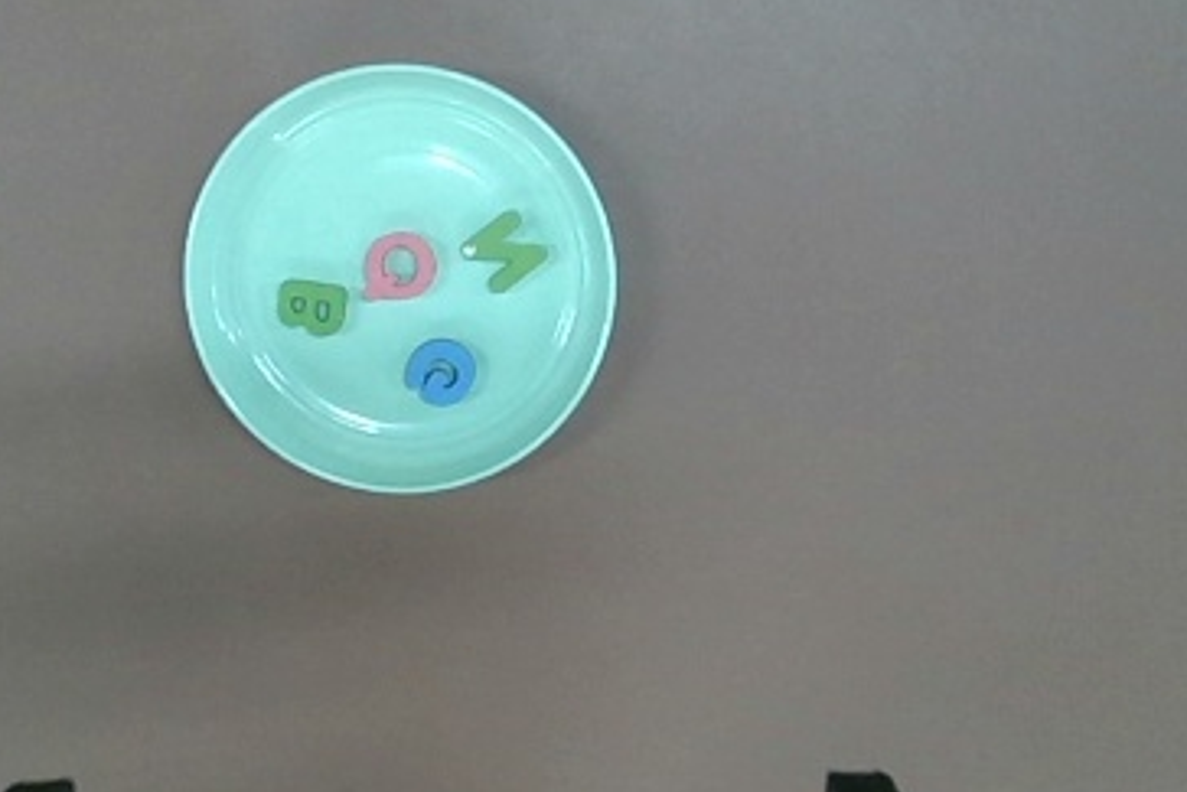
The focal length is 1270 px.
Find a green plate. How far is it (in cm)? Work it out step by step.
Position in the image: (402, 249)
Edges: (184, 278), (614, 278)
Apparent size = 614 − 184 = 430 px
True size ≈ 19.8 cm
Depth = focal length × true size / apparent size = 1270 × 19.8 / 430 = 58.5 cm
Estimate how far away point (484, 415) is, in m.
0.61
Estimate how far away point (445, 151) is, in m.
0.59
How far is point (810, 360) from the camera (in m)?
0.61
